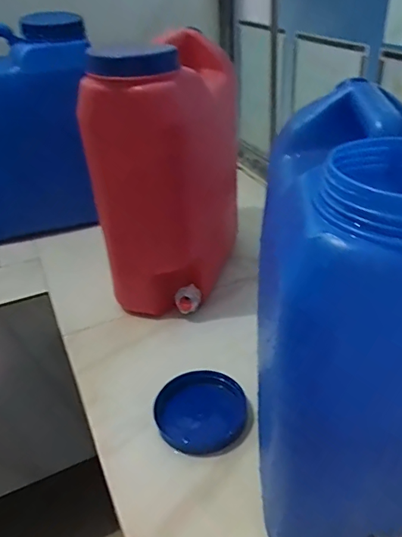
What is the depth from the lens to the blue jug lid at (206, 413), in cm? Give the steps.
Opposite edges: (153, 414), (248, 414)
True span parallel to the image plane ≈ 12.8 cm
Apparent span = 248 - 153 = 95 px
Focal length ≈ 460 px
Depth = focal length × true span / apparent span = 460 × 12.8 / 95 = 62.0 cm
